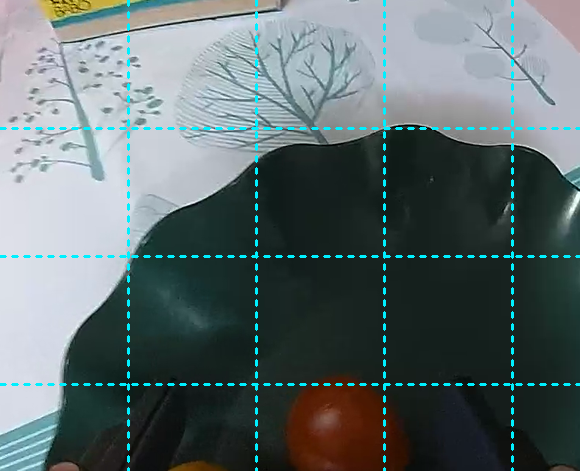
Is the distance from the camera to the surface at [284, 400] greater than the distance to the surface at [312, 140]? Nope.
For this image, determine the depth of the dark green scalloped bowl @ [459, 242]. Roughly 154 mm.
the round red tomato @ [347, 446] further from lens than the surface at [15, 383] Nope.
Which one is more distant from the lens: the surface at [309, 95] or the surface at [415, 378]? The surface at [309, 95].
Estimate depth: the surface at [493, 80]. Roughly 204 mm.
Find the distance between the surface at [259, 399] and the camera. Roughly 141 mm.
